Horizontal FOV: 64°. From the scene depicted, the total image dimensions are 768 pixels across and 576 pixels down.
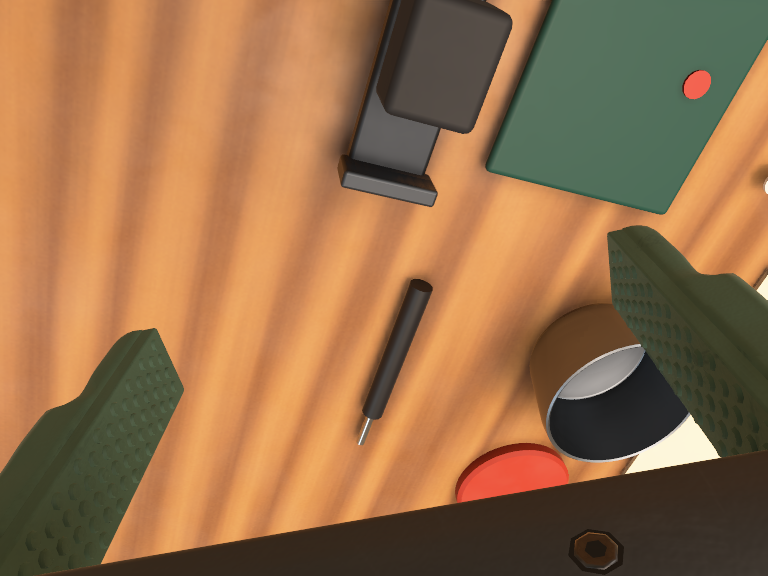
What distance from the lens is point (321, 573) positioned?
0.198ft

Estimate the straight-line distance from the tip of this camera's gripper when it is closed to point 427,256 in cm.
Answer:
25.2

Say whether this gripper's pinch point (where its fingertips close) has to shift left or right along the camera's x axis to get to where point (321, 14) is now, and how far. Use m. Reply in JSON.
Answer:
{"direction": "left", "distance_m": 0.031}

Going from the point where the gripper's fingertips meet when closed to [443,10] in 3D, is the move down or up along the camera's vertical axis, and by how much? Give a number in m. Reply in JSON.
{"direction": "up", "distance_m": 0.122}

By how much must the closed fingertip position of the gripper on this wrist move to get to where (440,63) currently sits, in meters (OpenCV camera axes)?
(0.025, -0.104, 0.114)

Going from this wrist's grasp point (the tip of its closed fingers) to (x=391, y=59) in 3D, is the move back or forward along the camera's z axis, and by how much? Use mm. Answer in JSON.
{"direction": "forward", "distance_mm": 124}

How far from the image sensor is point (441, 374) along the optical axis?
46.0cm

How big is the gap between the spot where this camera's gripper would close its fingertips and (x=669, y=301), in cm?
6.7

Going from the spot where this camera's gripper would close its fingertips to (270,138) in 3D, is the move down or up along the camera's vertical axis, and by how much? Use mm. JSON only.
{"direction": "up", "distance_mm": 91}

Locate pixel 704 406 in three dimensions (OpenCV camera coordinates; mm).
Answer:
(55, 20, 105)

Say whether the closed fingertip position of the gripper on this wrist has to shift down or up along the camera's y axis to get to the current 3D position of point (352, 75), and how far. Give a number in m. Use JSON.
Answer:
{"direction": "up", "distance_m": 0.122}

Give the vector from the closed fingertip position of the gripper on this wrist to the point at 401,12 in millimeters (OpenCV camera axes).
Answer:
(8, -130, 122)

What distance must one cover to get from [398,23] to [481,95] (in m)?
0.049

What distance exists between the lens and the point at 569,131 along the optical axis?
355 mm

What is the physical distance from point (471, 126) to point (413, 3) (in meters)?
0.059

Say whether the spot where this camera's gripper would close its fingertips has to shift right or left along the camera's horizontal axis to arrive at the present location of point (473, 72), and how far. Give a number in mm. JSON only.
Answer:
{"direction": "right", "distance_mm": 40}

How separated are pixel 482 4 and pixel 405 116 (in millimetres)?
56

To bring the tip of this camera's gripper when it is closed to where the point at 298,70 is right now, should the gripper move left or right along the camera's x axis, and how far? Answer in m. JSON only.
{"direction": "left", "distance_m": 0.045}

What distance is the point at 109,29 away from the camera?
0.996 feet

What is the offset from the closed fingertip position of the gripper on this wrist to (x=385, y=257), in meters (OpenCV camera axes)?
(0.001, -0.027, 0.245)
